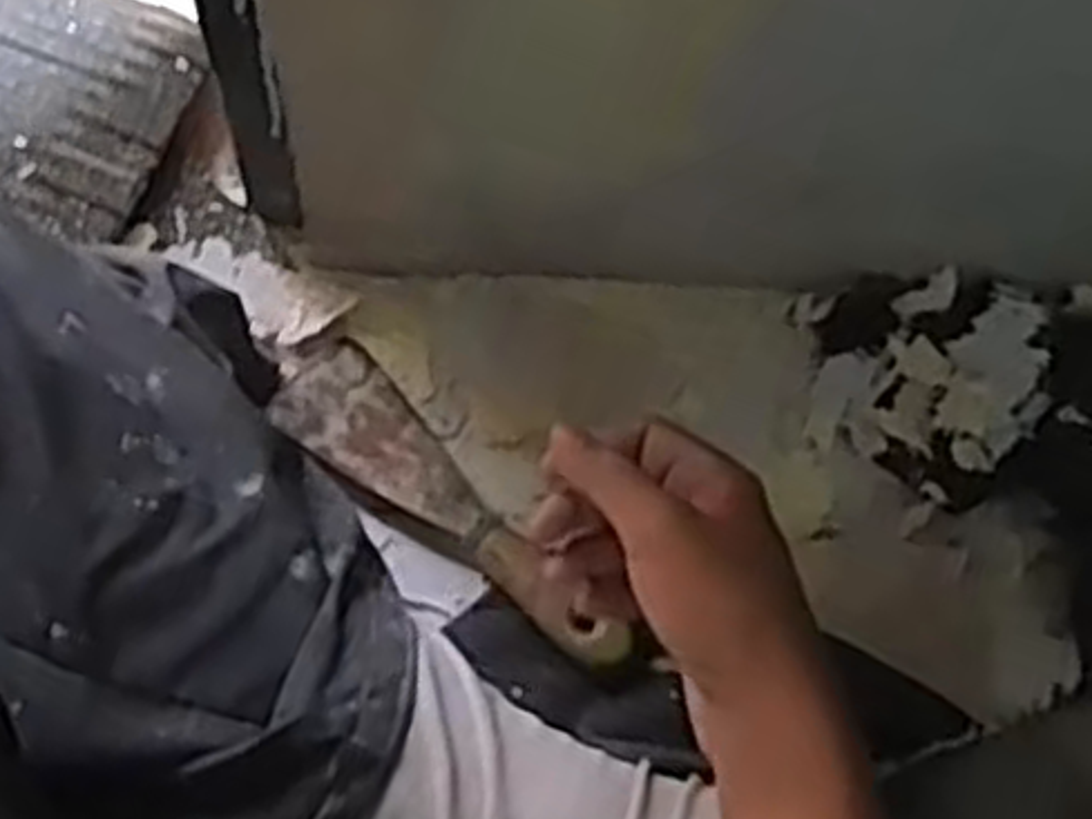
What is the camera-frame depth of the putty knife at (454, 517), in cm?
67.9
